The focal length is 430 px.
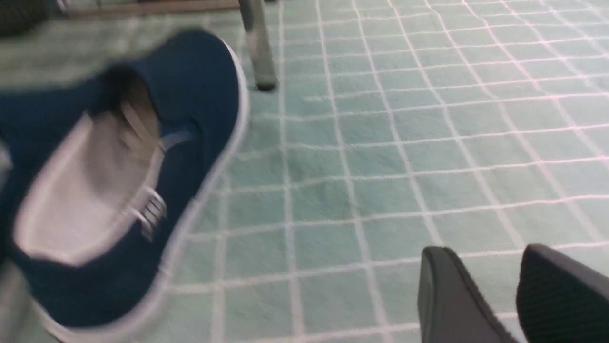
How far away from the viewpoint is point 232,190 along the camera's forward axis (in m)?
0.364

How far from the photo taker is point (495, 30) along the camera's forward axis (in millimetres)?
549

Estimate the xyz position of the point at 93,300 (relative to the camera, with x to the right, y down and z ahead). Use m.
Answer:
(-0.124, 0.069, 0.245)

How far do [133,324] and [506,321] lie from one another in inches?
8.98

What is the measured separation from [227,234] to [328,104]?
0.185 metres

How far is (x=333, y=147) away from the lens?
39.5cm

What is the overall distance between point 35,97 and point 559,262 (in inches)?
13.00

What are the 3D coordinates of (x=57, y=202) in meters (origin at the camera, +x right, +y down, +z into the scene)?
(-0.164, 0.015, 0.278)

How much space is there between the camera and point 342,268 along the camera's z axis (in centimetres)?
29.7

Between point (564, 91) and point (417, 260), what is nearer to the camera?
point (417, 260)

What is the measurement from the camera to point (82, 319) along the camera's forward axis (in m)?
0.249

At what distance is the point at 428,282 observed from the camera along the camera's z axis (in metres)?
0.097

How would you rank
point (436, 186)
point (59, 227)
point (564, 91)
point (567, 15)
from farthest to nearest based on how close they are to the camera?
point (567, 15) → point (564, 91) → point (436, 186) → point (59, 227)

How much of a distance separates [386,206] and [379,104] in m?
0.144

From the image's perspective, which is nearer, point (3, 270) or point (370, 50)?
point (3, 270)

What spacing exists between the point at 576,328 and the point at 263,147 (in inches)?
13.37

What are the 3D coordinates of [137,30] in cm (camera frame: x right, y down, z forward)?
(-23.8, -20.1, 58.6)

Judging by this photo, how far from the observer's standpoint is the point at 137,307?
0.271 metres

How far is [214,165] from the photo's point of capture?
1.172 ft

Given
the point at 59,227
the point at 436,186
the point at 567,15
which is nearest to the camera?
the point at 59,227

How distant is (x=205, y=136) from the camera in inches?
13.28

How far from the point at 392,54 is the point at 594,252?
31.9 centimetres

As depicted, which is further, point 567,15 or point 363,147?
point 567,15
